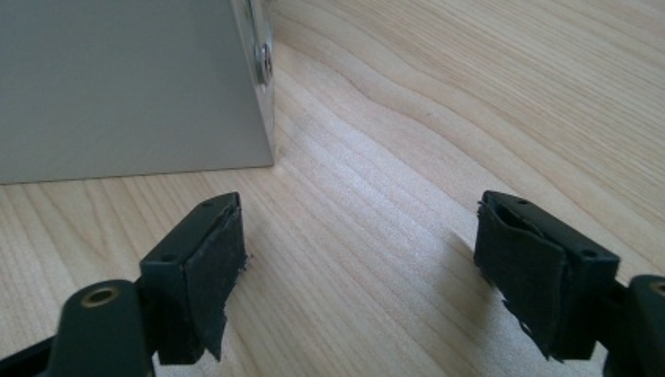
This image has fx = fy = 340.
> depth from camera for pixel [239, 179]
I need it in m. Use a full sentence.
From the lens, pixel [239, 179] is about 0.118m away.
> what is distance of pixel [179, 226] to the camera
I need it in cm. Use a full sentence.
From where the picture was taken, pixel [179, 226] is about 7.2cm away.
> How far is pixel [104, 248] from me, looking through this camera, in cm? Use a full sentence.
Looking through the camera, pixel [104, 248] is about 10.5cm away.
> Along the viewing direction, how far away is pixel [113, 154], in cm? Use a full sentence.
The distance from the camera to pixel [113, 154] is 9.5cm.
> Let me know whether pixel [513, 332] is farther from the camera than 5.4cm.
yes
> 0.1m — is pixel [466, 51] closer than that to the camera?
no
